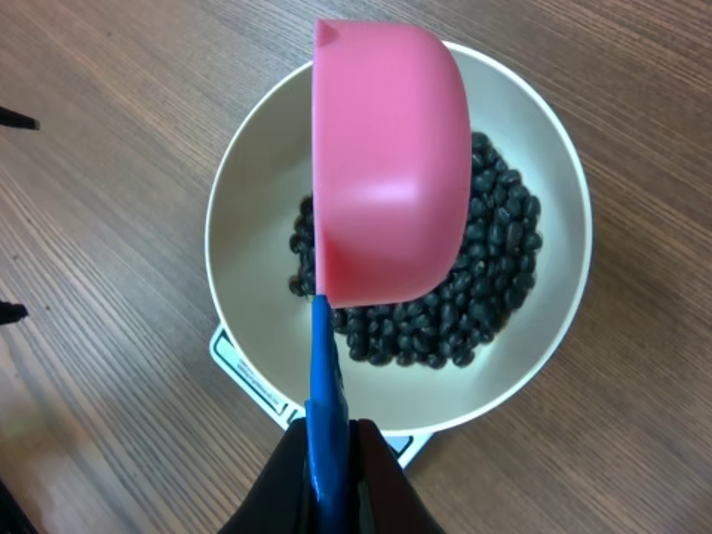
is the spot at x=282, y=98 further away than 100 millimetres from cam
Yes.
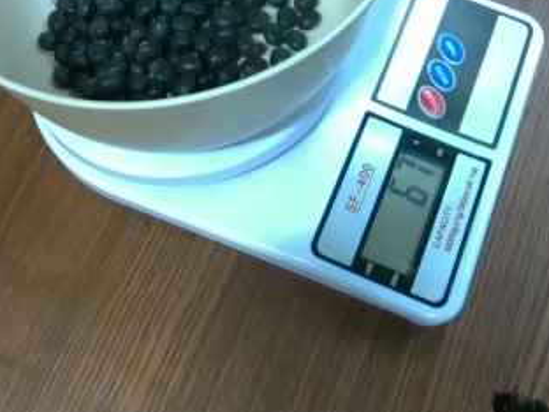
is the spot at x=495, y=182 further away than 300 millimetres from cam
No.
